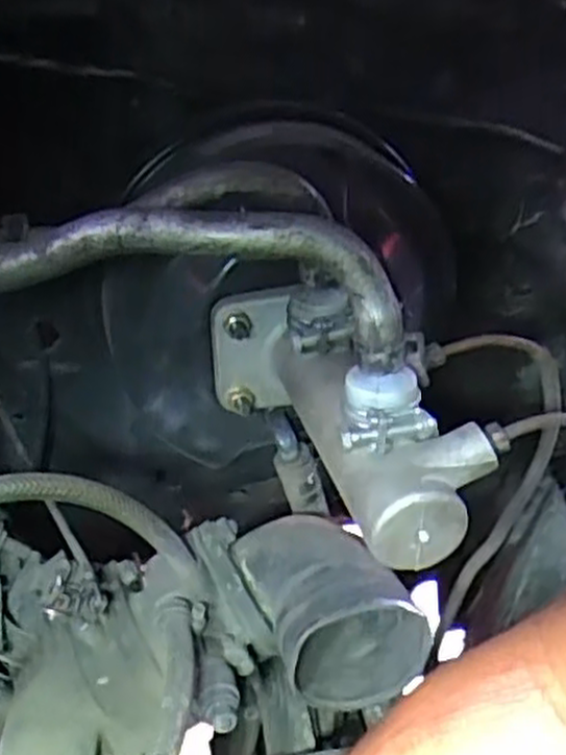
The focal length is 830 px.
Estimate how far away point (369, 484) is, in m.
0.335
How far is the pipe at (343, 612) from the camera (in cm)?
40.2
